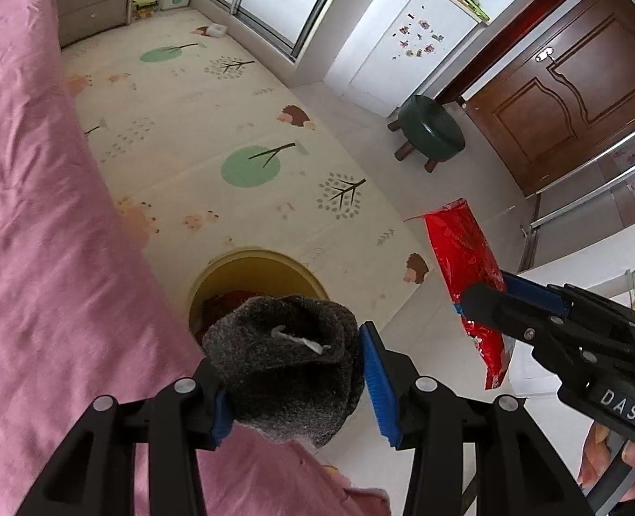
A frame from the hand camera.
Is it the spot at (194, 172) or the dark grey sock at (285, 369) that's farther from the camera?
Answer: the spot at (194, 172)
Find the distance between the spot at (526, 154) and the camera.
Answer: approximately 169.6 cm
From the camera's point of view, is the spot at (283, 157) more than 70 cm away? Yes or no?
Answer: yes
